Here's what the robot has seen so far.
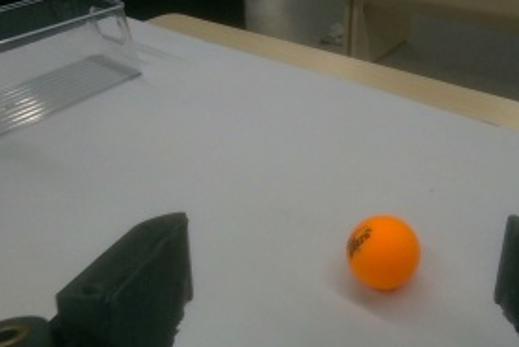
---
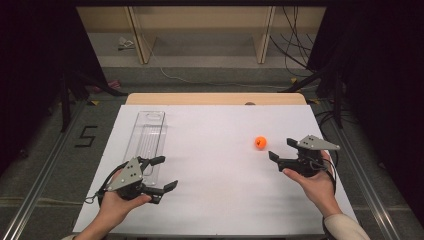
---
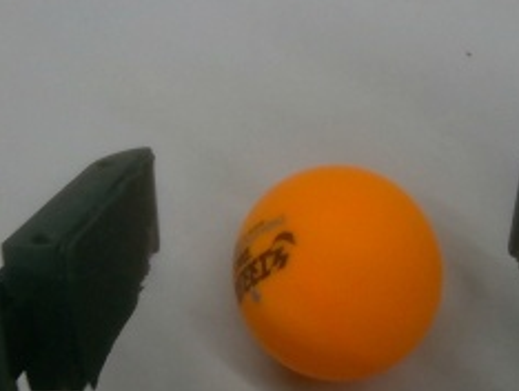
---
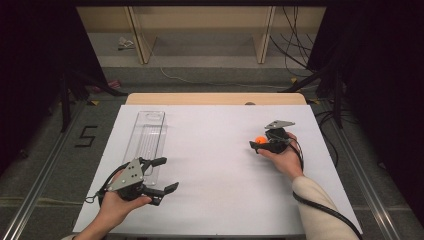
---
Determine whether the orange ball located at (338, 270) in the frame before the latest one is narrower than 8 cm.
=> Yes
